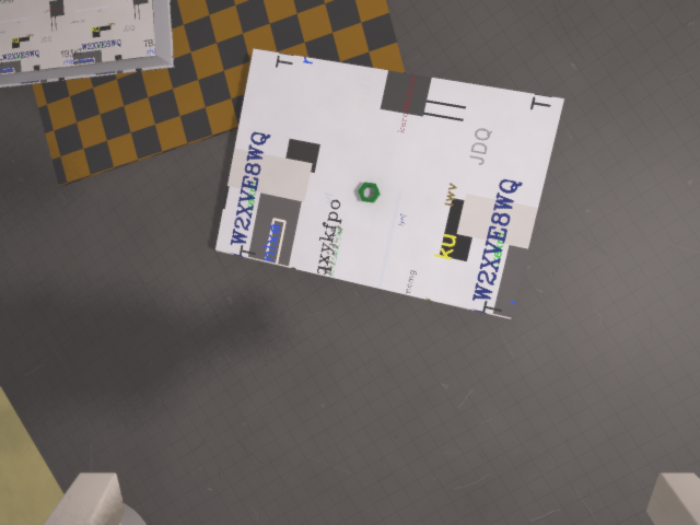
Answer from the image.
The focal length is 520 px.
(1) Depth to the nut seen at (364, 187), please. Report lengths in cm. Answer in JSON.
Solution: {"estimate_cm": 34.6}
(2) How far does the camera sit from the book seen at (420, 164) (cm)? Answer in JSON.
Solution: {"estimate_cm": 34.5}
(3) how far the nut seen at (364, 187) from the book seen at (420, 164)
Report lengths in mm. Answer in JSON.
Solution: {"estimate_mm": 40}
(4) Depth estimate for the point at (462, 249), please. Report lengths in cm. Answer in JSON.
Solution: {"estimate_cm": 34.3}
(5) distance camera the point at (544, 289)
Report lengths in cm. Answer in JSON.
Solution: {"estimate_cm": 35.6}
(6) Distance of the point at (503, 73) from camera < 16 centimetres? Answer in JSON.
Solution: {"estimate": false}
